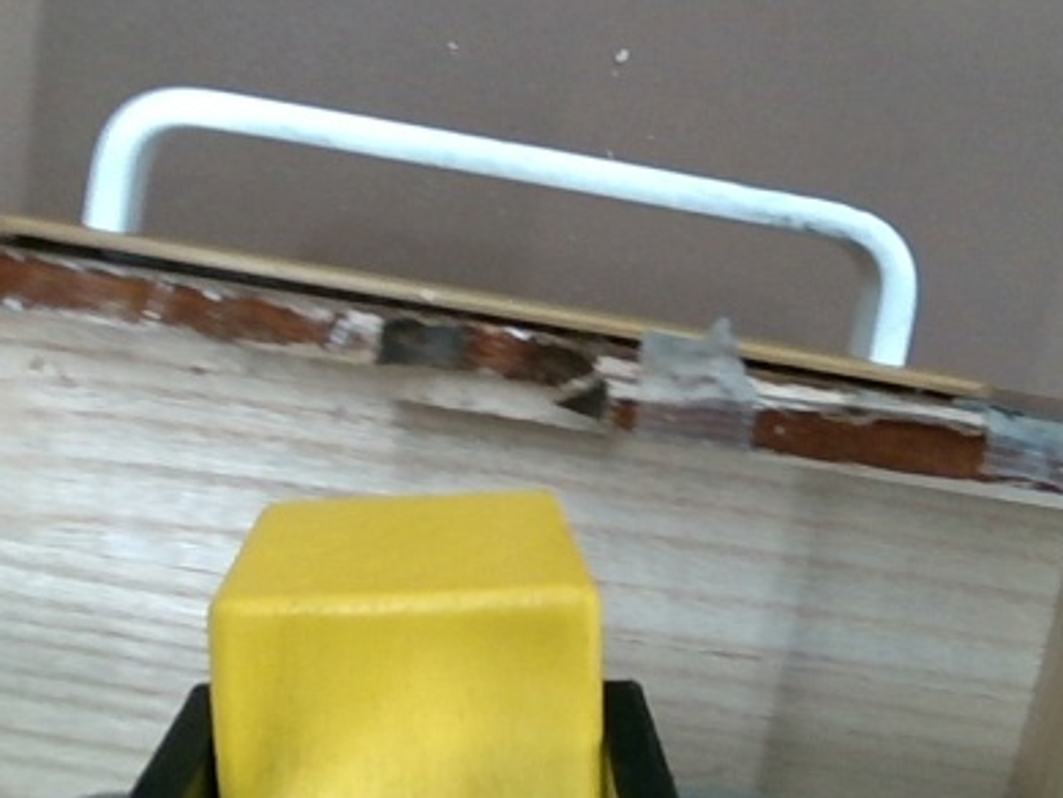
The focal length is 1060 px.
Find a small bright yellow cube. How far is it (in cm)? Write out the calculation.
Location: (404, 720)
Endpoints: (214, 735), (604, 721)
Apparent size = √((604 - 214)² + (735 - 721)²) = 390 px
Actual size ≈ 5.0 cm
Distance = focal length × actual size / apparent size = 1060 × 5.0 / 390 = 13.6 cm
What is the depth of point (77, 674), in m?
0.241
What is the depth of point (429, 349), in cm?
17.6
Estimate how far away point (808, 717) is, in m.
0.248
